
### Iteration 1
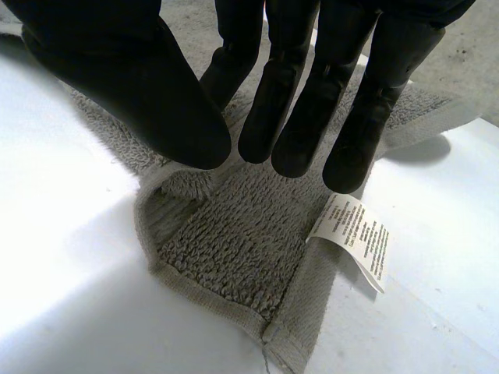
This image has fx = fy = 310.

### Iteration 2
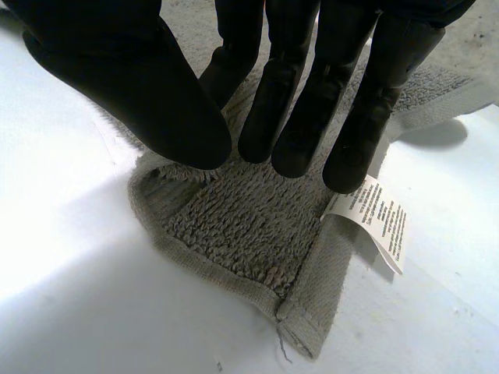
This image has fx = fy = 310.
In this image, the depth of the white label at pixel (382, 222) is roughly 0.14 meters.
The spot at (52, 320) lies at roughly 0.08 meters from the camera.
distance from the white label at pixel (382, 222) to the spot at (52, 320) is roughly 0.13 meters
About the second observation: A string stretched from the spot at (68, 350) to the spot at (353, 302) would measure 0.10 meters.
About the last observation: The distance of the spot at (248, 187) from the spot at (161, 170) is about 0.04 meters.
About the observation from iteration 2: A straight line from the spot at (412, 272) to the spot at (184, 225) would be 0.11 meters long.
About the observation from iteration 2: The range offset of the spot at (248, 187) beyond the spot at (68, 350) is 0.06 meters.
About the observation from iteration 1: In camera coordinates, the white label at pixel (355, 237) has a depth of 0.15 meters.
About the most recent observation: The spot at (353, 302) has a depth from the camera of 0.12 meters.
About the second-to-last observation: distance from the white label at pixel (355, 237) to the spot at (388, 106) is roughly 0.06 meters
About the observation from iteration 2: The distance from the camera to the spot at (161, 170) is 0.13 meters.
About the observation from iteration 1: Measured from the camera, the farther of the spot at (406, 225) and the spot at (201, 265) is the spot at (406, 225).
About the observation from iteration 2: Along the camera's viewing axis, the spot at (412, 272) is 0.14 meters out.
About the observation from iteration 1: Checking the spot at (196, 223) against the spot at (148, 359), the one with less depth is the spot at (148, 359).
